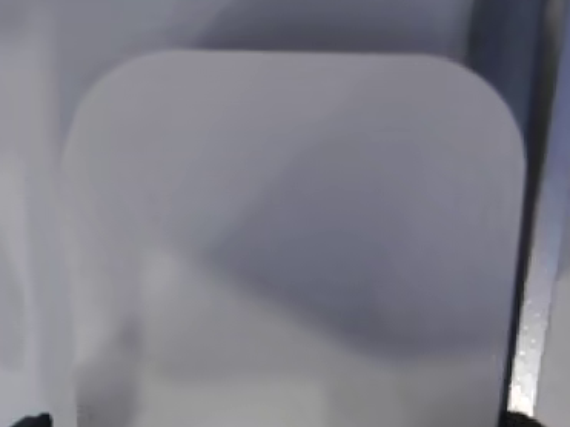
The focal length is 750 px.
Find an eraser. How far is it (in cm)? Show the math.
Location: (286, 315)
Edges: (77, 374), (503, 374)
Apparent span = 503 − 77 = 426 px
Real span ≈ 6.0 cm
Distance = focal length × real span / apparent span = 750 × 6.0 / 426 = 10.6 cm
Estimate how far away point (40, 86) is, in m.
0.13
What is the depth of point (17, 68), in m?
0.13
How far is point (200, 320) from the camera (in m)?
0.10
